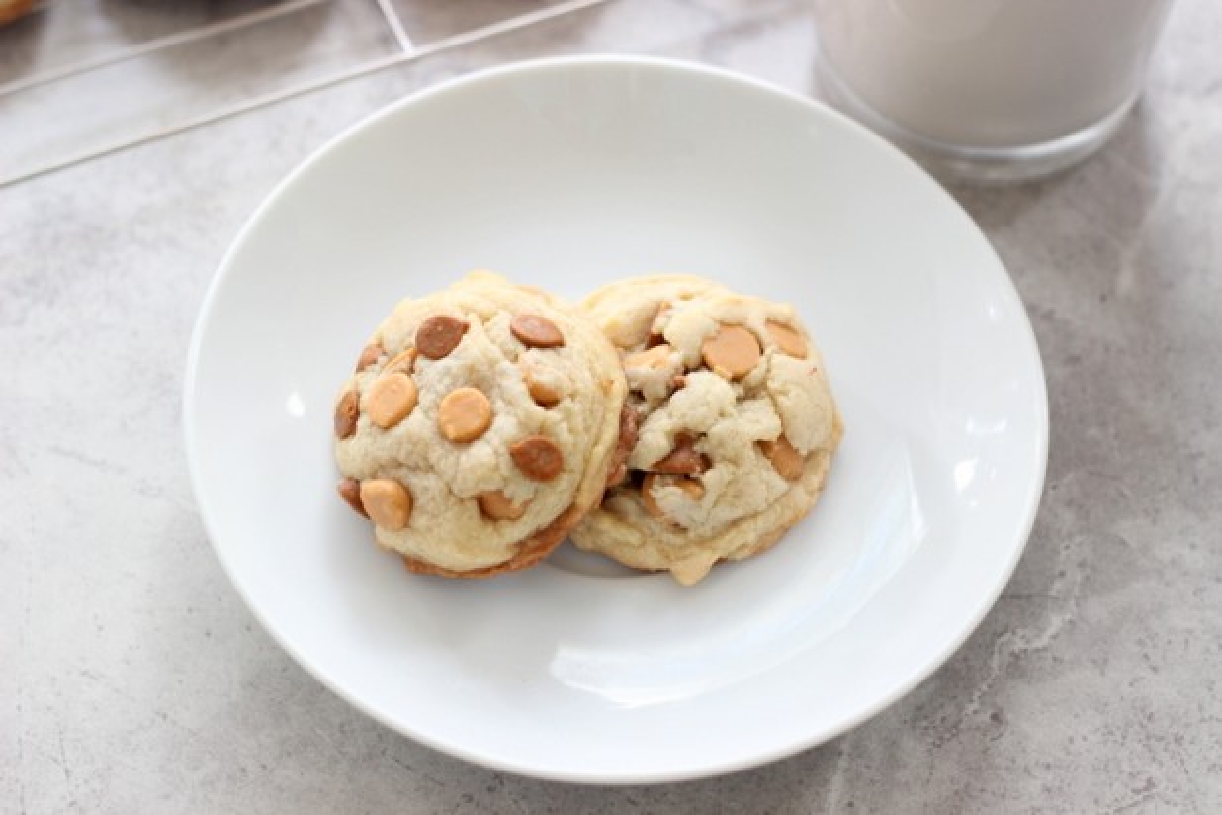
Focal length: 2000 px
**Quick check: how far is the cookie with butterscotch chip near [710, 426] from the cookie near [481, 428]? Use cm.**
5.5 centimeters.

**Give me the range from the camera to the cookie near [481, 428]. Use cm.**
44.3 centimeters.

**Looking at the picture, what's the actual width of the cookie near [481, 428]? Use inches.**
2.7 inches.

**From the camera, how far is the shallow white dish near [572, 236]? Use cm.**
52.1 centimeters.

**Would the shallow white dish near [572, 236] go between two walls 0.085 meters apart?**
No.

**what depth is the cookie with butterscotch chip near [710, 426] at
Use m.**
0.461 meters.

